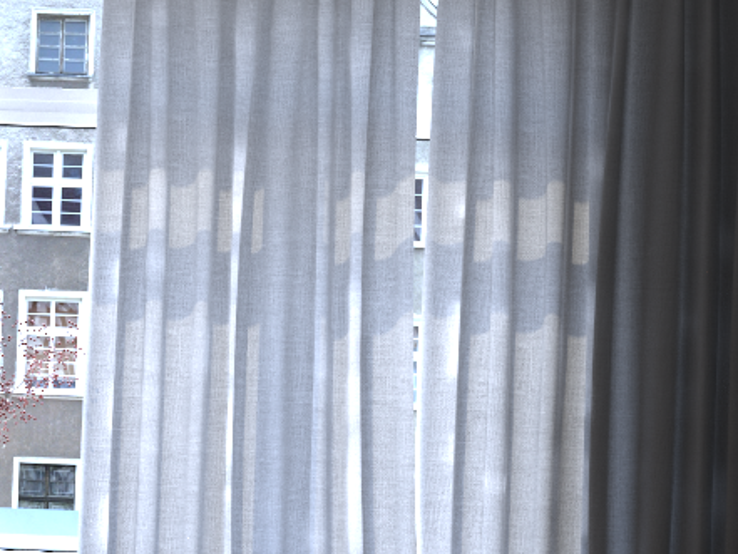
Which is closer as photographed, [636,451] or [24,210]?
[636,451]

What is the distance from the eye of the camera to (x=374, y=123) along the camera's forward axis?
392cm

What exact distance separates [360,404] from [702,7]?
4.50 feet

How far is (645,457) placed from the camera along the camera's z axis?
3.89m

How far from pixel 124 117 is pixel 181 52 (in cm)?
23

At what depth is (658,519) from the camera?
3.85 metres

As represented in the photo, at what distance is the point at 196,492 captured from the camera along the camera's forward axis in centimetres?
389

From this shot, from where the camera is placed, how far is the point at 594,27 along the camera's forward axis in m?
3.99

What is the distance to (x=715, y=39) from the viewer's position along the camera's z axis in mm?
3939

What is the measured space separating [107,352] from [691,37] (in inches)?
68.8

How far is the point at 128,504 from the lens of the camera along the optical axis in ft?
12.6

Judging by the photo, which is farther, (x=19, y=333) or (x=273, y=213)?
(x=19, y=333)

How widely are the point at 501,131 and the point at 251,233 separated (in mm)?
712

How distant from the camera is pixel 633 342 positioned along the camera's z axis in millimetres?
3931

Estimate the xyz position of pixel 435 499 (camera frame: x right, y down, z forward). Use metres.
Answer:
(0.18, 0.58, 3.88)

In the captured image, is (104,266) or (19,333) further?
(19,333)

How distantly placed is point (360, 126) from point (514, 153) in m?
0.41

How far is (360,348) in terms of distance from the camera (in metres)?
3.87

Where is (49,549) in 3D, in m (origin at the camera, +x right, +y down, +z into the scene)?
(-0.93, 0.79, 4.26)

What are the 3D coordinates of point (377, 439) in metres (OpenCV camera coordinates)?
(0.02, 0.42, 3.84)

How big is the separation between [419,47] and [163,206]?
37.2 inches
